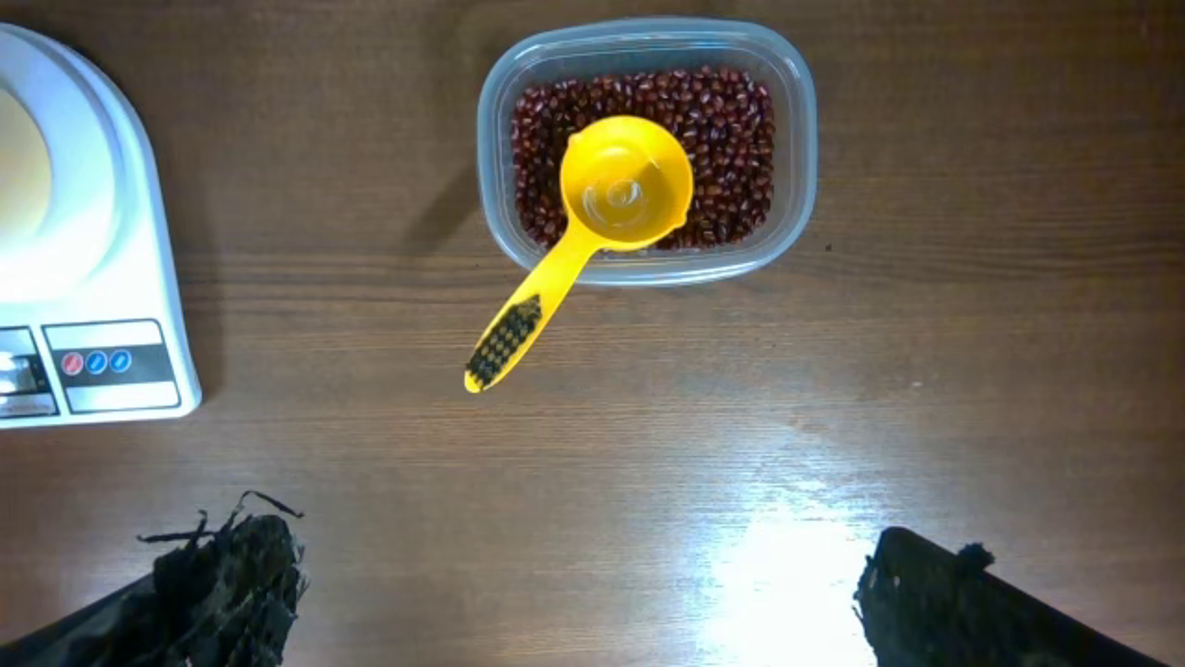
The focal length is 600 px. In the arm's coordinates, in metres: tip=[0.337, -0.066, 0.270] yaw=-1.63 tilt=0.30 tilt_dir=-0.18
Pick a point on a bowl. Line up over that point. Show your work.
Bowl: pixel (639, 45)
Going straight down, the gripper lands at: (574, 330)
Gap right in the image ≈ 0.030 m
Gap up in the image ≈ 0.143 m
Image right, in the arm's axes = (cos(yaw), sin(yaw)) = (cos(-1.63), sin(-1.63)) = (-0.059, -0.998)
Image up, in the arm's axes = (-sin(yaw), cos(yaw)) = (0.998, -0.059)
Move = gap right × image right + gap up × image up = 0.030 × (-0.059, -0.998) + 0.143 × (0.998, -0.059) = (0.141, -0.038) m
Target = tip + move = (0.337, -0.066) + (0.141, -0.038) = (0.478, -0.104) m
Distance to move = √(0.141² + (-0.038)²) = 0.146 m
Lined up before the move (within 0.02 m)? 0.146 ≥ 0.02, so no
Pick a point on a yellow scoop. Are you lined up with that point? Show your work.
Yellow scoop: pixel (626, 165)
Going straight down, the gripper lands at: (574, 330)
Gap right in the image ≈ 0.025 m
Gap up in the image ≈ 0.090 m
Image right, in the arm's axes = (cos(yaw), sin(yaw)) = (cos(-1.63), sin(-1.63)) = (-0.059, -0.998)
Image up, in the arm's axes = (-sin(yaw), cos(yaw)) = (0.998, -0.059)
Move = gap right × image right + gap up × image up = 0.025 × (-0.059, -0.998) + 0.090 × (0.998, -0.059) = (0.088, -0.030) m
Target = tip + move = (0.337, -0.066) + (0.088, -0.030) = (0.425, -0.096) m
Distance to move = √(0.088² + (-0.030)²) = 0.093 m
Lined up (within 0.02 m)? 0.093 ≥ 0.02, so no
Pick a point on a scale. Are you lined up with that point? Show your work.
Scale: pixel (97, 364)
Going straight down, the gripper lands at: (574, 330)
Gap right in the image ≈ -0.281 m
Gap up in the image ≈ -0.018 m
Image right, in the arm's axes = (cos(yaw), sin(yaw)) = (cos(-1.63), sin(-1.63)) = (-0.059, -0.998)
Image up, in the arm's axes = (-sin(yaw), cos(yaw)) = (0.998, -0.059)
Move = gap right × image right + gap up × image up = -0.281 × (-0.059, -0.998) + (-0.018) × (0.998, -0.059) = (-0.001, 0.282) m
Target = tip + move = (0.337, -0.066) + (-0.001, 0.282) = (0.336, 0.216) m
Distance to move = √((-0.001)² + 0.282²) = 0.282 m
Lined up (within 0.02 m)? 0.282 ≥ 0.02, so no
